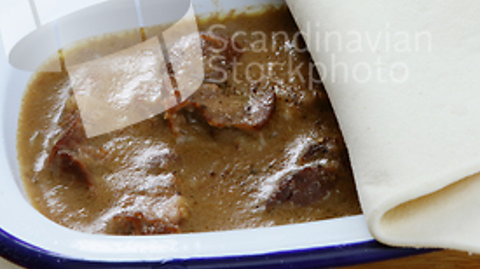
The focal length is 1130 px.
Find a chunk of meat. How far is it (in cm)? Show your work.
Pixel: (224, 91)
Edge pixels: (201, 35), (245, 130)
Size in the image = √((245 − 201)² + (130 − 35)²) = 105 px
True size ≈ 4.0 cm
Distance = focal length × true size / size in the image = 1130 × 4.0 / 105 = 43.0 cm
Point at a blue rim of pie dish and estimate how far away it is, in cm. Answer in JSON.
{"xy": [124, 266], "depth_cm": 37.1}
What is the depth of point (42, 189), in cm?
41.5
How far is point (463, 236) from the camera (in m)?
0.369
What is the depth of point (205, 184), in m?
0.414
